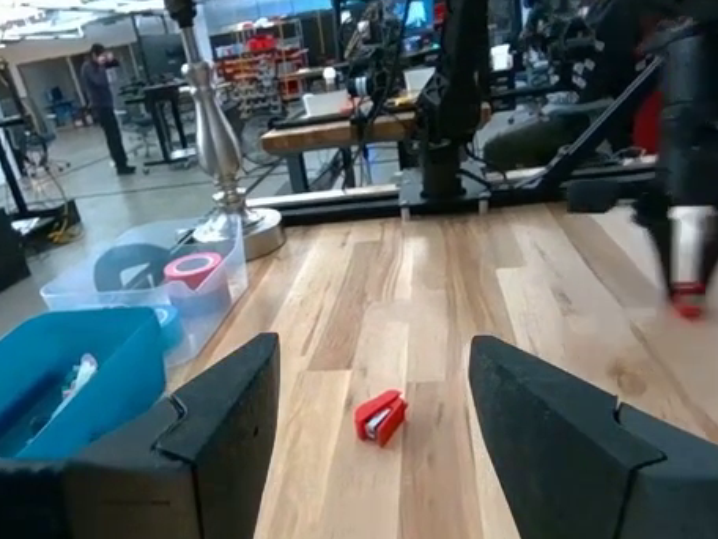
How much distance separates the camera from point x=216, y=492?
About 2.6 inches

distance from camera to point x=588, y=282?
About 20.2 inches

how far apart point x=544, y=369 and point x=597, y=303
About 16.8 inches

What depth does the camera see point x=544, y=369 at?
About 3.4 inches

Is point x=403, y=374 at less than 7 inches from the camera?
No

Quick sanity check: point x=597, y=303 more than 30 inches out from the camera?
No

